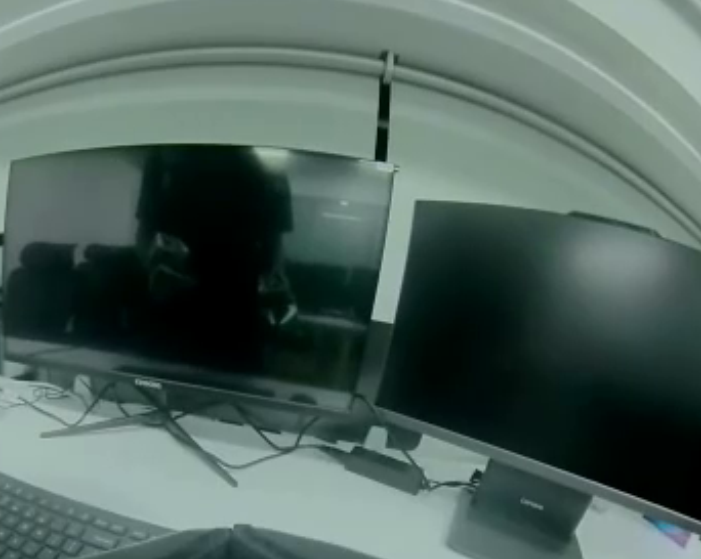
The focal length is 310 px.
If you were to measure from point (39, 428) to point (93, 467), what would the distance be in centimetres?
16.4

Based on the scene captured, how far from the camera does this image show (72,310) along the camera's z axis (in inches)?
13.67

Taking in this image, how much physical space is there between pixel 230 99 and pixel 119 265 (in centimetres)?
71.6

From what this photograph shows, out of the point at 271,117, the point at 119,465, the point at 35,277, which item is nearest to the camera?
the point at 119,465

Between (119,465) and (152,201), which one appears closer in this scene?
(119,465)

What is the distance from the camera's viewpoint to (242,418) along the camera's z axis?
51.8 cm

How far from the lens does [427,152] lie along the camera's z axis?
0.956 meters

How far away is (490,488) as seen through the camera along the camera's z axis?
0.420m

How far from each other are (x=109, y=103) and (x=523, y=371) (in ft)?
4.113

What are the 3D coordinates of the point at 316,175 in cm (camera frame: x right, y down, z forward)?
(-4.0, -14.2, 43.7)

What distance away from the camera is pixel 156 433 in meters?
0.404

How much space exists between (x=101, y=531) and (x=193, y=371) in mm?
252

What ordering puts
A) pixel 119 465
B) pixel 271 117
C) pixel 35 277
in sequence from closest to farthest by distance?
1. pixel 119 465
2. pixel 35 277
3. pixel 271 117

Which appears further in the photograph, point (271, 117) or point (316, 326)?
point (271, 117)

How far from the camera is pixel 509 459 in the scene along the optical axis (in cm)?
37.0

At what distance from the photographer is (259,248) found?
0.415 m

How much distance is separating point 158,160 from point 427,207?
1.255 feet

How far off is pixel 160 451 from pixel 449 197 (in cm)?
95.6

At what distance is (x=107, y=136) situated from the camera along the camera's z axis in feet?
2.586

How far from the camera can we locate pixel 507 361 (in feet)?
1.317

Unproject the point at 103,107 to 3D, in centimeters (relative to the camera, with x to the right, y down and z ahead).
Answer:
(-72.1, -63.0, 79.5)

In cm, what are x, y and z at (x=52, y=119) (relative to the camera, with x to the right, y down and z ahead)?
(-93.3, -65.6, 75.6)

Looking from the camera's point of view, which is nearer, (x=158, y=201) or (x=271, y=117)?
(x=158, y=201)
